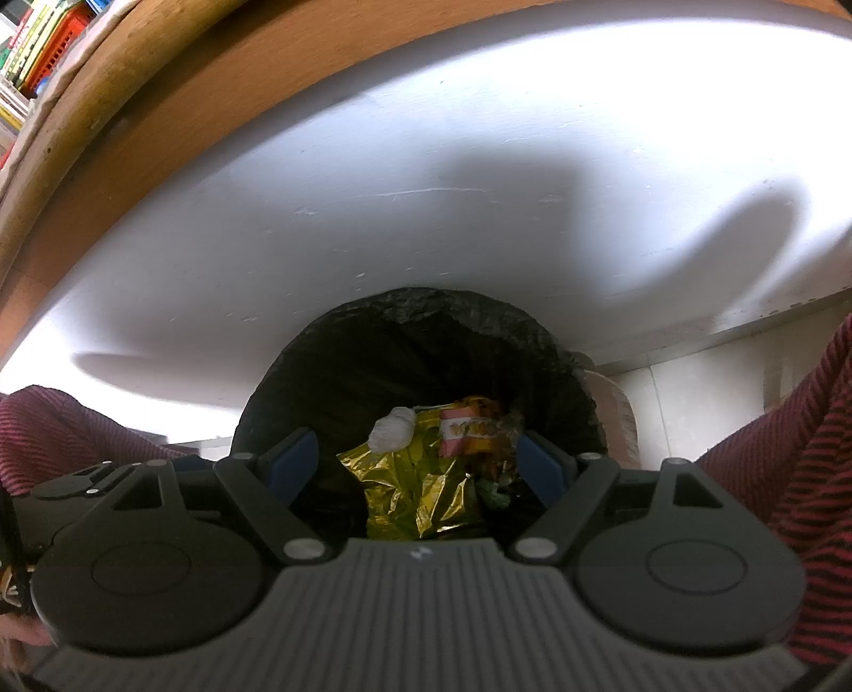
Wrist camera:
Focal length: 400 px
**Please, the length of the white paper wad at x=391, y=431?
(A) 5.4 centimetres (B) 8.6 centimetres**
(A)

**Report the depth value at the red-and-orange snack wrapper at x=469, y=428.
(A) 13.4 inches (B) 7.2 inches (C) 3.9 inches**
(A)

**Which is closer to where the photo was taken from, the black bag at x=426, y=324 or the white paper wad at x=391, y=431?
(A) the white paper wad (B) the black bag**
(B)

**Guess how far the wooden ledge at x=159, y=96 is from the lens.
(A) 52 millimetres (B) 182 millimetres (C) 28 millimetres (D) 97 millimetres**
(D)

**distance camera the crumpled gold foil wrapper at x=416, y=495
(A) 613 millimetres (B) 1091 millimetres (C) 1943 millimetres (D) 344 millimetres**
(D)

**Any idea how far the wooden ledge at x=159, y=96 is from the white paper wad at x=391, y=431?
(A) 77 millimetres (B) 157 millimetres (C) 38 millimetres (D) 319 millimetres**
(D)

